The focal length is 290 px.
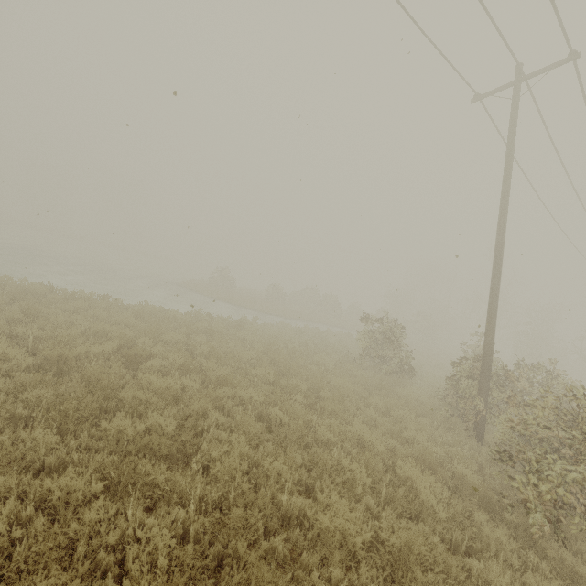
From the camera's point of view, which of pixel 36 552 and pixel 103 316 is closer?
pixel 36 552

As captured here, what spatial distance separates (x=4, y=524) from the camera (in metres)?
2.89

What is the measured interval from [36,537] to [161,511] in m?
1.29

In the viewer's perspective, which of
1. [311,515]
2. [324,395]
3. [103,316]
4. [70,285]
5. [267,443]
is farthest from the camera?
[70,285]

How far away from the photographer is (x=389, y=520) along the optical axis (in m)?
4.48

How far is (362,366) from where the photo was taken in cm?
1360

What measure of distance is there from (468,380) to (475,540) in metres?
5.17

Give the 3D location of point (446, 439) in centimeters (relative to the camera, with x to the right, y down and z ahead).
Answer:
(435, 414, 830)

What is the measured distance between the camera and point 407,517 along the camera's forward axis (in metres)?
4.95

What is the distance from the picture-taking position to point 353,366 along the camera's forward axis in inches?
502

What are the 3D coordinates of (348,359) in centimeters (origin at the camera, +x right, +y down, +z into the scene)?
(266, 319, 1409)

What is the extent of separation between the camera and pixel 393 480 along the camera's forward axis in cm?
553

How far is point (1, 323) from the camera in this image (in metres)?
7.45

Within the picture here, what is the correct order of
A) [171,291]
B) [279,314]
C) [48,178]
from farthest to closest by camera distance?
[48,178] → [279,314] → [171,291]

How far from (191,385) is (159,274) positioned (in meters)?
31.0

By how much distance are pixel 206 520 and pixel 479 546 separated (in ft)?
13.9

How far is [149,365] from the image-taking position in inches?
295

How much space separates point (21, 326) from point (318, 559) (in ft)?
27.6

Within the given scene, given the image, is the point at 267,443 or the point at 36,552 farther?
the point at 267,443

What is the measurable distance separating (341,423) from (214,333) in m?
6.44

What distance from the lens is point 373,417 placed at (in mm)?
8008
